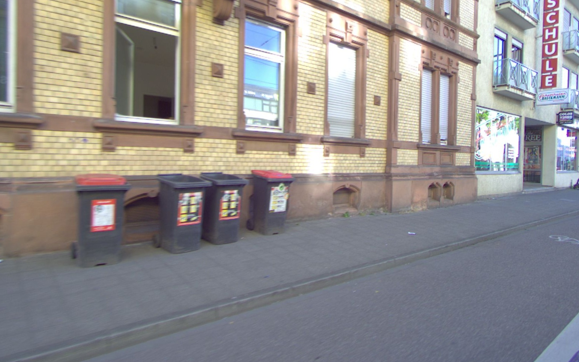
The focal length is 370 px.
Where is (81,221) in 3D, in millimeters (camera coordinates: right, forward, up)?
(-2467, 4485, -461)

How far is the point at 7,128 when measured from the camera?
4.66m

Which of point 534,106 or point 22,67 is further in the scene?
point 534,106

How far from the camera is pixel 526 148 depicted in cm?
1559

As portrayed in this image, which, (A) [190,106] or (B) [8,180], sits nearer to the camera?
(B) [8,180]

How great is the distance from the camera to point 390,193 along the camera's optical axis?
9418mm

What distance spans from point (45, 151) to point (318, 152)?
4948 mm

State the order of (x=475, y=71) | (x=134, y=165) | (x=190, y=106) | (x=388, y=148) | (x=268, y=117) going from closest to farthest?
(x=134, y=165) < (x=190, y=106) < (x=268, y=117) < (x=388, y=148) < (x=475, y=71)

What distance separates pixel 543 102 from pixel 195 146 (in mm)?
16846

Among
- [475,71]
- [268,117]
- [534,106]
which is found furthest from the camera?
[534,106]

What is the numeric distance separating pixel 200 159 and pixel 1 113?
2.71m

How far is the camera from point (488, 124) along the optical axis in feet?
45.9

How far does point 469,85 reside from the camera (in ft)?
39.2

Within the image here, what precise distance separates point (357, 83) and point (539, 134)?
15.0 meters

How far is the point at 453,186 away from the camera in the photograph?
11.4 meters

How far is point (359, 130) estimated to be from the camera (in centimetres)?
895

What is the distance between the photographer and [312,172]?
7.94 m

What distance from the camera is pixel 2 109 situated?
4829 millimetres

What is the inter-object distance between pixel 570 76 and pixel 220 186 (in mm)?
21459

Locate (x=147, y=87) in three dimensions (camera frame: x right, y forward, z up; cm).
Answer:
(-416, 1085, 264)

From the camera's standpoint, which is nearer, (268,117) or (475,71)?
(268,117)

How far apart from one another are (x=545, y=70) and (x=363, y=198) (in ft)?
44.3

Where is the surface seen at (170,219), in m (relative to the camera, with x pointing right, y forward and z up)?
(-1.67, 5.28, -0.52)
